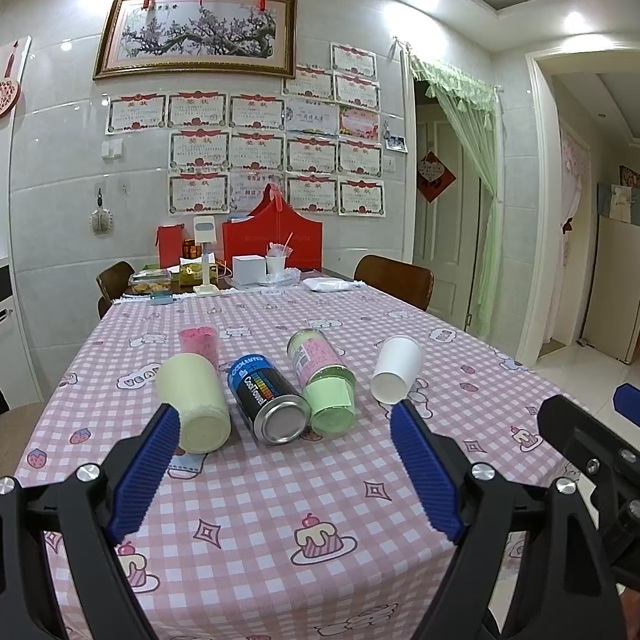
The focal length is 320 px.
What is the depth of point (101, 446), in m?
0.305
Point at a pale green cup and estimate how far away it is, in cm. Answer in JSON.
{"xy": [192, 401], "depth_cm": 30.0}
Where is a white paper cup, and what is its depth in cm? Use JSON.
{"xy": [396, 367], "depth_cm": 40.0}
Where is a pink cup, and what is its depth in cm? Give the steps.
Pixel: (198, 341)
Opposite edges: (180, 348), (217, 347)
Span in pixels = √((217 − 180)² + (348 − 347)²) = 37 px
Actual span ≈ 5.6 cm
Distance from the camera = focal length × actual span ÷ span in pixels = 320 × 5.6 ÷ 37 = 48.4 cm
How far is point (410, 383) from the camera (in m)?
0.394
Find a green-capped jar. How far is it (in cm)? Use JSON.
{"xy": [322, 379], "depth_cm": 36.2}
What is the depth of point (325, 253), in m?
1.599
